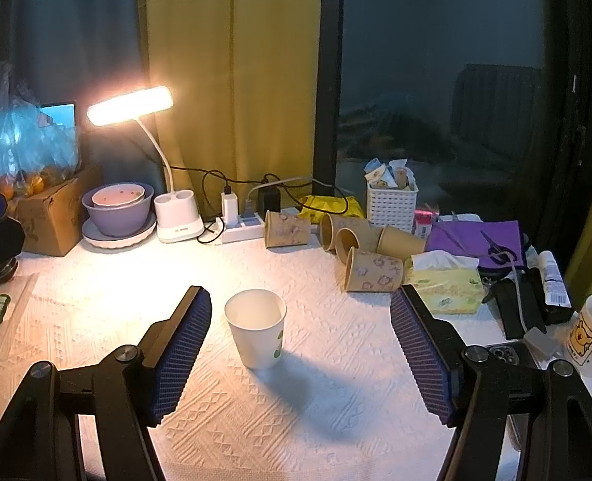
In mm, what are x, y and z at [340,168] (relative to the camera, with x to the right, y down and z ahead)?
(109, -173, 758)

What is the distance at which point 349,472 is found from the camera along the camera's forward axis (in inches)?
9.74

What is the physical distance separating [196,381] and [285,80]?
0.532 meters

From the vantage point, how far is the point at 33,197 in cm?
46.3

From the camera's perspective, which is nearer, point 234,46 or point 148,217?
point 234,46

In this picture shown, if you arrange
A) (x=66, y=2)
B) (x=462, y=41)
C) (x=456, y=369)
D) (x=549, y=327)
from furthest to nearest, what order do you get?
(x=462, y=41), (x=66, y=2), (x=549, y=327), (x=456, y=369)

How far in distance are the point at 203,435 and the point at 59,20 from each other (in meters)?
0.844

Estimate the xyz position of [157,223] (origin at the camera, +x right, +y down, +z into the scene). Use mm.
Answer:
(-317, -32, 682)

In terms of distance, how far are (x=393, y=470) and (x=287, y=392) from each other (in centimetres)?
15.1

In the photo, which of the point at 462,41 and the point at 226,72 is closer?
the point at 226,72

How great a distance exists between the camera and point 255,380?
356 mm

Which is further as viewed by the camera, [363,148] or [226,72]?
[363,148]

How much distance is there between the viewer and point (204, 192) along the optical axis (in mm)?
679

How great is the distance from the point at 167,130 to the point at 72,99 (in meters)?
0.294

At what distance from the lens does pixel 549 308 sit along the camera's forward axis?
14.58 inches

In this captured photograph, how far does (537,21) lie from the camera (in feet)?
2.248

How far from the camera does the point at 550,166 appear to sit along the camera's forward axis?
0.831m

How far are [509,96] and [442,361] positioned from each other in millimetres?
1082

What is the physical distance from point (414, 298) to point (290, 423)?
27.3 centimetres

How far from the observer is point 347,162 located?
29.71 inches

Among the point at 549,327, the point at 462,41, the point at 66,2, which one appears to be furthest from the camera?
the point at 462,41

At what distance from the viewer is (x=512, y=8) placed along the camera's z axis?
0.654 metres

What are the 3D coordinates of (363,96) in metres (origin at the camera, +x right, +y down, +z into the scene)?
(0.160, -0.335, 0.680)
